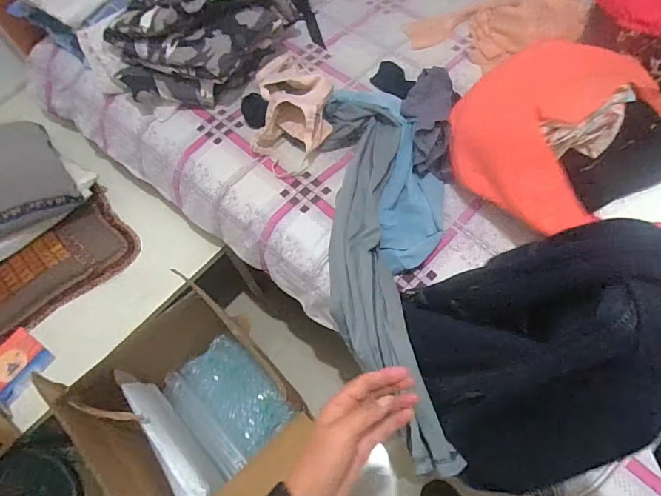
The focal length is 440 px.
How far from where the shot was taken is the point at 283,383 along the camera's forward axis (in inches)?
45.95

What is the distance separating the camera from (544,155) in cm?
72.6

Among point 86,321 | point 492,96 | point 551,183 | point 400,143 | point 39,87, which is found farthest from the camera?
point 39,87

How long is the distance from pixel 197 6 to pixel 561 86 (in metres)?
0.745

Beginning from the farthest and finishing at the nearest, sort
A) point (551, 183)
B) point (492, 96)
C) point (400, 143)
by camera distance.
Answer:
point (400, 143), point (492, 96), point (551, 183)

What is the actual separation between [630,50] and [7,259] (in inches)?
55.85

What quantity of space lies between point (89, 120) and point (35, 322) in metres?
0.514

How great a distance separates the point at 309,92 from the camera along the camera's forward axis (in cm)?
104.3

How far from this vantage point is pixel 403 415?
424 mm

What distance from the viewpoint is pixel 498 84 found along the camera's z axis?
82.5 cm

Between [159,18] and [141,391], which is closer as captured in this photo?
[159,18]

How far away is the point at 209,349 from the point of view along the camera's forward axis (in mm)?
1289

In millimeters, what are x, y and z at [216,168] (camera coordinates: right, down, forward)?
(-256, -180, 1007)

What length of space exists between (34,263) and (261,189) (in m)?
0.602

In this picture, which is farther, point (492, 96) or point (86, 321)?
point (86, 321)

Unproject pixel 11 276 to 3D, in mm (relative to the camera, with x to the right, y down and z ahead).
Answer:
(-742, 66, 1071)

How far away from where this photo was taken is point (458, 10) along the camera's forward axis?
117.3 centimetres

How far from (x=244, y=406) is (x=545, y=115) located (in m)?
1.009

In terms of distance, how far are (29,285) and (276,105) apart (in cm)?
73.5

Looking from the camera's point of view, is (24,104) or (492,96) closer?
(492,96)

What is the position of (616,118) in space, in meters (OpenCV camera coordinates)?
(0.453, -0.206, 0.668)

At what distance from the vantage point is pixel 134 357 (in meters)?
1.129

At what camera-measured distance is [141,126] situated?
1076mm
